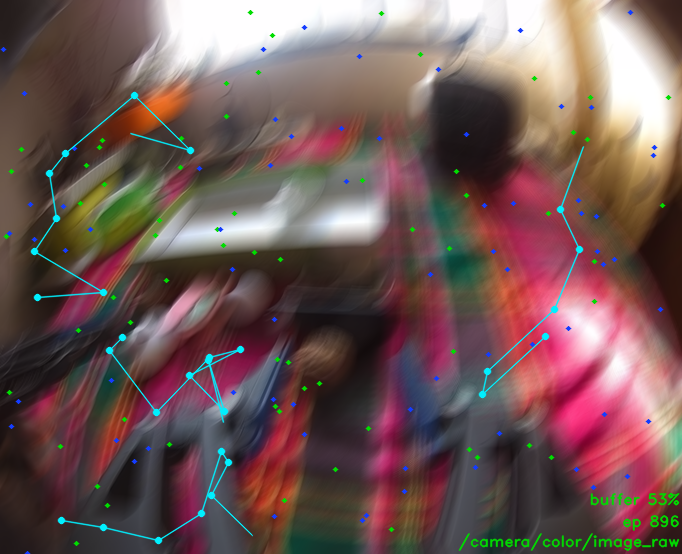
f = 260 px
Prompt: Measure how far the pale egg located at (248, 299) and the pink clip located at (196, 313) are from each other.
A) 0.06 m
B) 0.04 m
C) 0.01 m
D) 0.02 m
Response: B

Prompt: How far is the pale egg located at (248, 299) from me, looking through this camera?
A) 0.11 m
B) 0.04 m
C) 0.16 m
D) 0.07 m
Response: C

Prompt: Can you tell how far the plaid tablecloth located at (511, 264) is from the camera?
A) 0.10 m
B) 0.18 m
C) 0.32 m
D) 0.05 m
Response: B

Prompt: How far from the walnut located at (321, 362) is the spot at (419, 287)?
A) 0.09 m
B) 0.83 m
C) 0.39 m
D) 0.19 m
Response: A

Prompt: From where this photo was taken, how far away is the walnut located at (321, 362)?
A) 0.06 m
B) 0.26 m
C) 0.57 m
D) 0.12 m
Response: D

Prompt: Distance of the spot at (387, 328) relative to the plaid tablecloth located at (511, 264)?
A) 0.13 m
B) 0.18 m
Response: A

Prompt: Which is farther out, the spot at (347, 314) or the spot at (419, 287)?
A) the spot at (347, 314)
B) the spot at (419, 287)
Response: B

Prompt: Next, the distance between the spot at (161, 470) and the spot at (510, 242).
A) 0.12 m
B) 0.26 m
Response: B

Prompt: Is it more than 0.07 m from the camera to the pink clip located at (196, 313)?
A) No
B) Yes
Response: B

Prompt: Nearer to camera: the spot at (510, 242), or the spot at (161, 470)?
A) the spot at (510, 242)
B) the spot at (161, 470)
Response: B

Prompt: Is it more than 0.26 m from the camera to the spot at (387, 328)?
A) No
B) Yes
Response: A

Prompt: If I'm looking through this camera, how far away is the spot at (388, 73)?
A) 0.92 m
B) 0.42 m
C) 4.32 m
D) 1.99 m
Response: B

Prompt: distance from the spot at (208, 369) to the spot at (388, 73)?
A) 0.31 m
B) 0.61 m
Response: B

